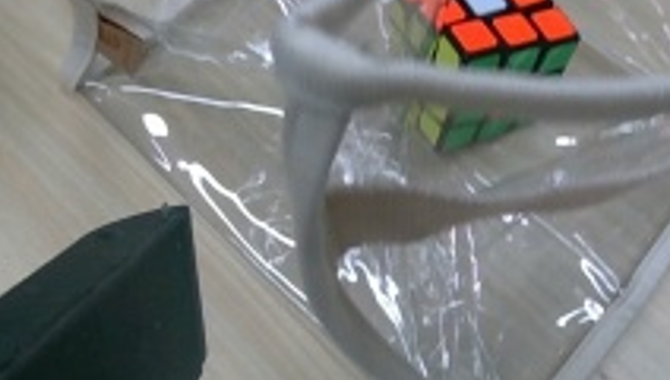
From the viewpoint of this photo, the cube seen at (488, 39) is 264 millimetres away.
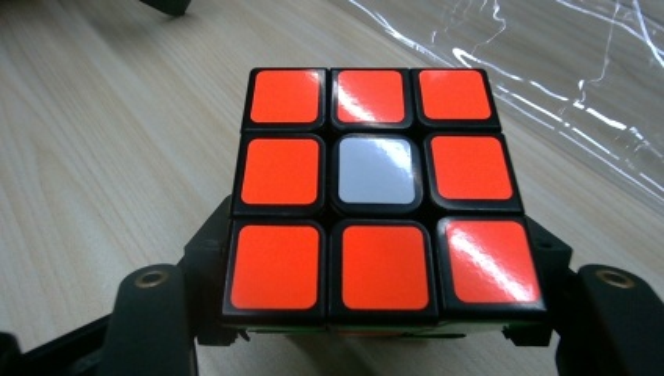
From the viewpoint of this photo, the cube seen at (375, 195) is 68 millimetres away.
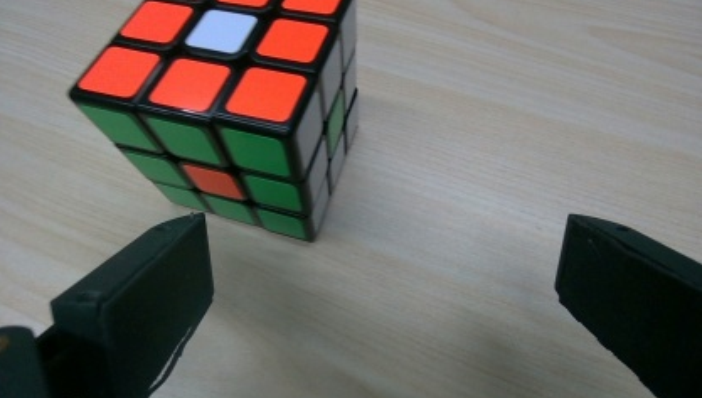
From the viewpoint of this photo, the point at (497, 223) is 129 millimetres away.
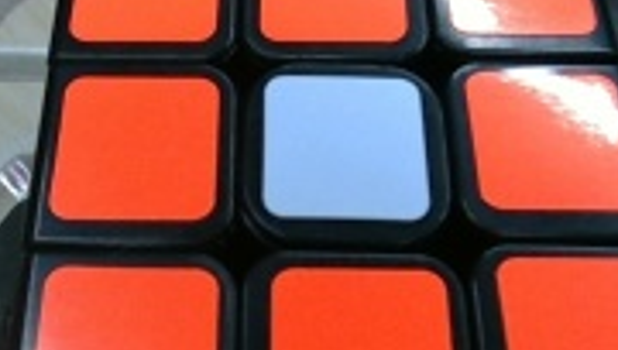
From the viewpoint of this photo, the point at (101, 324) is 62 millimetres away.
